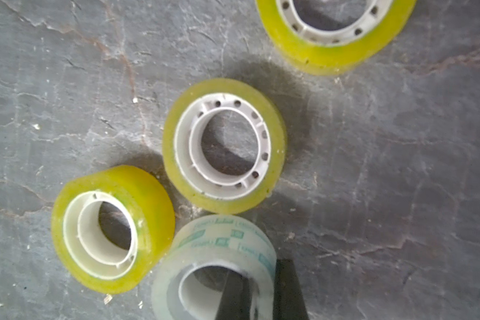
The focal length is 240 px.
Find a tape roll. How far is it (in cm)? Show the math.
Pixel: (108, 267)
Endpoints: (55, 248), (173, 212)
Span in pixels = √((173 − 55)² + (248 − 212)²) = 123 px
Actual span ≈ 5.2 cm
Depth = focal length × actual span ÷ span in pixels = 240 × 5.2 ÷ 123 = 10.1 cm
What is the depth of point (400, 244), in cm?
9.6
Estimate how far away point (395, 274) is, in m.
0.098
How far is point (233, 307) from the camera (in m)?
0.070
